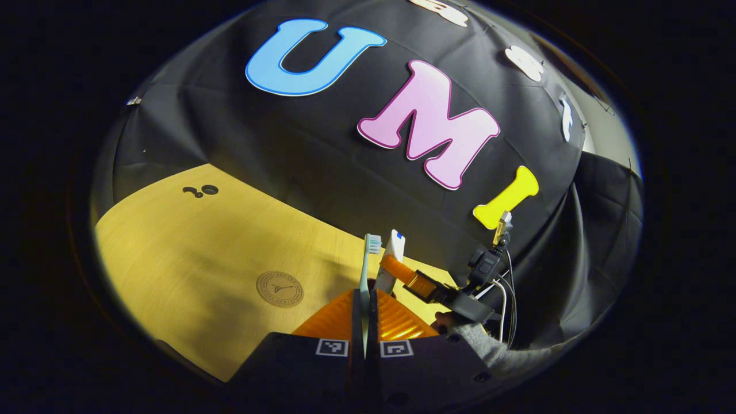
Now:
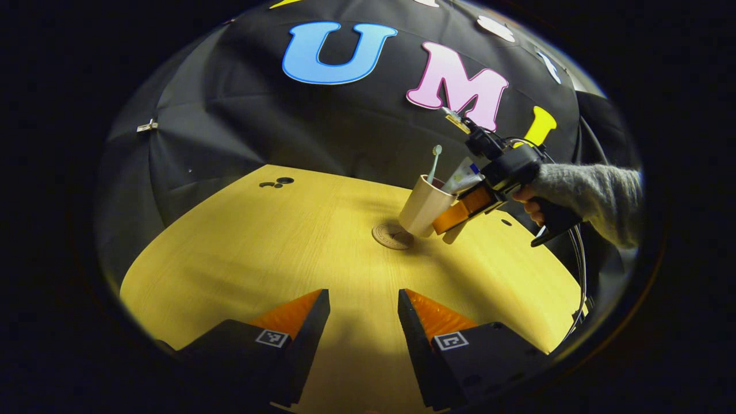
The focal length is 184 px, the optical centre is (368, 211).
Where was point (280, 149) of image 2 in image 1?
[221, 152]
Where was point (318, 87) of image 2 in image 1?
[267, 95]
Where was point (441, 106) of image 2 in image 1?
[398, 146]
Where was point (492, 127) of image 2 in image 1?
[454, 184]
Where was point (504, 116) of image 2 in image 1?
[476, 172]
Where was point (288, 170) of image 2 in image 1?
[221, 177]
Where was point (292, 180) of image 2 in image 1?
[216, 191]
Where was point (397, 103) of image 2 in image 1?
[344, 131]
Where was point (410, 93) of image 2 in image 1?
[364, 122]
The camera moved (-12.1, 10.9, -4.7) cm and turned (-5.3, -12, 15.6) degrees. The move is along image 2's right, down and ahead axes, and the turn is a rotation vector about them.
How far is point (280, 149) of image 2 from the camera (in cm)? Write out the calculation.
Match in image 1: (221, 152)
Lens distortion: too large to triangulate
Estimated depth ≈ 56.0 cm
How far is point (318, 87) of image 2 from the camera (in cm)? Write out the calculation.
Match in image 1: (267, 95)
Lens distortion: too large to triangulate
Estimated depth ≈ 40.2 cm
